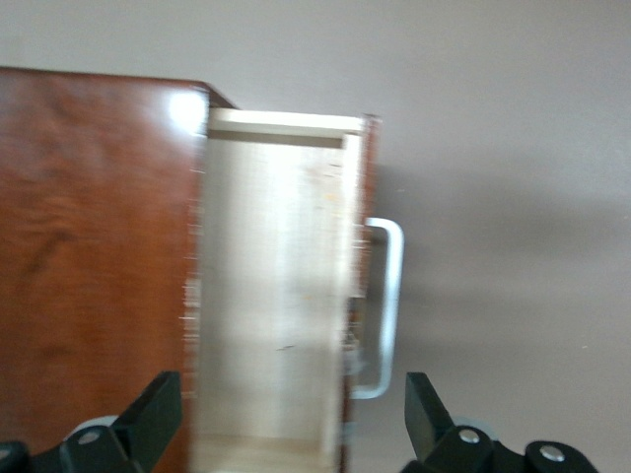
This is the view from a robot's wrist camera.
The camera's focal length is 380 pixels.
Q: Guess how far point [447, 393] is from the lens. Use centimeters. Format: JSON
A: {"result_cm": 50}
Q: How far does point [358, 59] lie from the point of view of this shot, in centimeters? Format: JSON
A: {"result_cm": 46}
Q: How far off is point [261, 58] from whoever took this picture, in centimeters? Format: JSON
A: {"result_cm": 46}
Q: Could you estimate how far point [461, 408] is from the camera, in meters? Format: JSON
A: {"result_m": 0.51}
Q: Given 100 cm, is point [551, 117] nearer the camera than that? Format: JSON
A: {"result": true}
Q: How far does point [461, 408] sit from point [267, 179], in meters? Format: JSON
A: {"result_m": 0.40}
